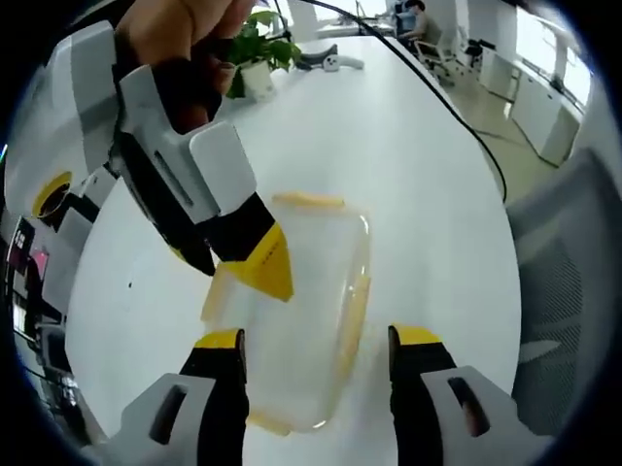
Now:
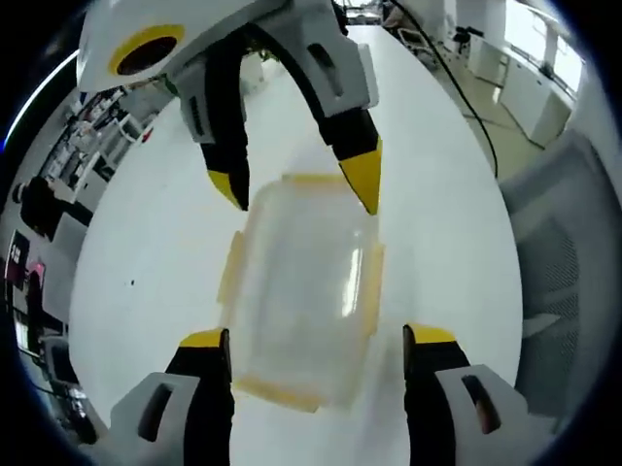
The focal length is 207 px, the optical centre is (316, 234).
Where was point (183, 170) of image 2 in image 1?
hidden
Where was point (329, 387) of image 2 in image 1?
[308, 408]
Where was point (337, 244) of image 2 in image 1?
[327, 265]
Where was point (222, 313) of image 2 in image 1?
[210, 324]
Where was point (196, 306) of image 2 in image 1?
[187, 314]
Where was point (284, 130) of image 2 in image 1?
[285, 143]
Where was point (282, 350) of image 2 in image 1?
[264, 367]
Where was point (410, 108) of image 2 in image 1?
[416, 123]
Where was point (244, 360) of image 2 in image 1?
hidden
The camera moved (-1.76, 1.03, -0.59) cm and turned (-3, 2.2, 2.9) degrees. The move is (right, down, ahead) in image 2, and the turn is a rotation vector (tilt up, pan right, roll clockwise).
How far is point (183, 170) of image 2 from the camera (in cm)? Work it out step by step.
Same point in image 1: hidden, so can't triangulate
Estimated depth ≈ 34.7 cm
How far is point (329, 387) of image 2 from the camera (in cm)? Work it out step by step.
Same point in image 1: (308, 408)
Lens distortion: too large to triangulate
Estimated depth ≈ 15.7 cm
